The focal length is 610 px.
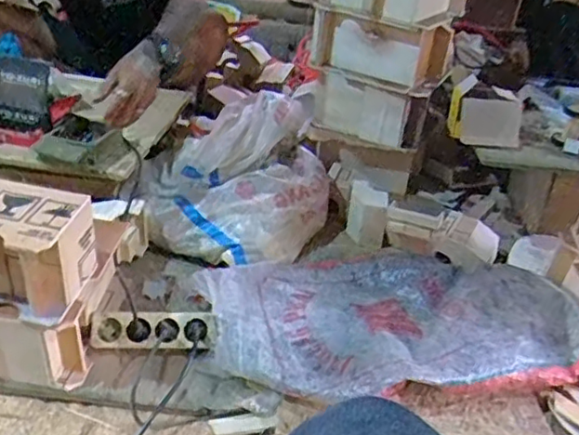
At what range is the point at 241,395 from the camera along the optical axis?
912 mm

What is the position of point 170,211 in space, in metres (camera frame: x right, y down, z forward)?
(-0.217, -0.011, 1.117)

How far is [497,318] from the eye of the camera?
94.1 cm

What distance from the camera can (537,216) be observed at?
1.334 m

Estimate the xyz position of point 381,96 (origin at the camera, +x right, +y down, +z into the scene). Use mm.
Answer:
(198, -261, 1315)

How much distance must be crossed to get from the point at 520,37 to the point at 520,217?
2.297ft

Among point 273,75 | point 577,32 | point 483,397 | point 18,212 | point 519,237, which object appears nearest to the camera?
point 18,212

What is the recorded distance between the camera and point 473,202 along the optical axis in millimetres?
1461

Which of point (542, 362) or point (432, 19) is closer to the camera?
point (542, 362)

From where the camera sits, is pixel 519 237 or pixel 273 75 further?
pixel 273 75

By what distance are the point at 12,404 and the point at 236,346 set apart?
336 mm

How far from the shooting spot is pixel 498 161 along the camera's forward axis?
1.113m

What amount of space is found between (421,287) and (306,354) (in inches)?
10.61

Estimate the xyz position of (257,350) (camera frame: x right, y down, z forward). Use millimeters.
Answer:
(-47, 196, 906)

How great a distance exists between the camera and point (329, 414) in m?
0.405

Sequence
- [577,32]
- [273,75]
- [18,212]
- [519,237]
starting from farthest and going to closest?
1. [577,32]
2. [273,75]
3. [519,237]
4. [18,212]

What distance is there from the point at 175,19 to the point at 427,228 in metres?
0.624

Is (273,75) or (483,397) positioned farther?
(273,75)

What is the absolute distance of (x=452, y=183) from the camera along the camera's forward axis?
4.738 feet

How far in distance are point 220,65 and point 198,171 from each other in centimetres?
69.7

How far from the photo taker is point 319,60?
54.77 inches

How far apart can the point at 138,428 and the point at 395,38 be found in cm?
87.1

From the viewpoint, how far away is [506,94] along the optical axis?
1177 millimetres
